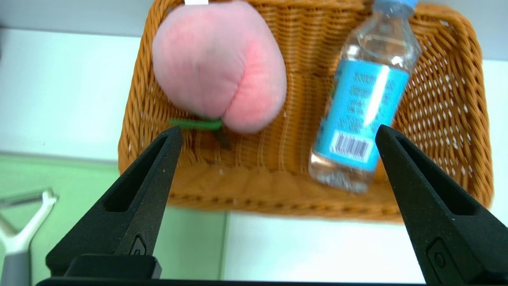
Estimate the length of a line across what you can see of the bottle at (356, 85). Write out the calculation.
Physical span ≈ 5.6 cm
Edge pixels: (334, 77), (398, 102)
Span in pixels = √((398 - 334)² + (102 - 77)²) = 69 px
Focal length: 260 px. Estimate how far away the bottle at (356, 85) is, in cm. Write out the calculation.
Depth = focal length · physical span / span in pixels = 260 · 5.6 / 69 = 21.1 cm
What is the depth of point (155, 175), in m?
0.087
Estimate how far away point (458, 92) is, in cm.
22.4
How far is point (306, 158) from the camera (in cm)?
28.2
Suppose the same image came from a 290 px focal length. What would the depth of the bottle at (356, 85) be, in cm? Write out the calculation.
Depth = focal length · physical span / span in pixels = 290 · 5.6 / 69 = 23.5 cm
